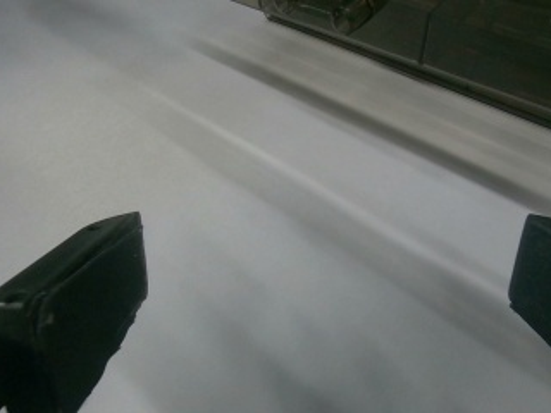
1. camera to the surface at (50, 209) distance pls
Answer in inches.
About 7.4 in.
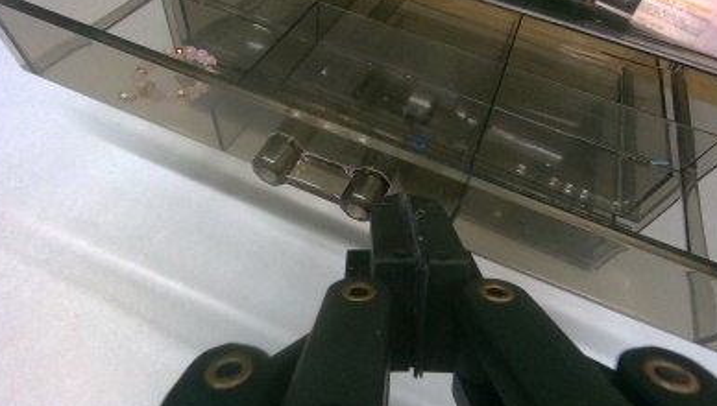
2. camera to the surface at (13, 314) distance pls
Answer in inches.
About 6.0 in.
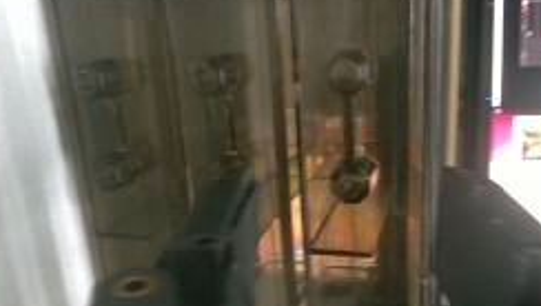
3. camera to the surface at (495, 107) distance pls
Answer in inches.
About 62.3 in.
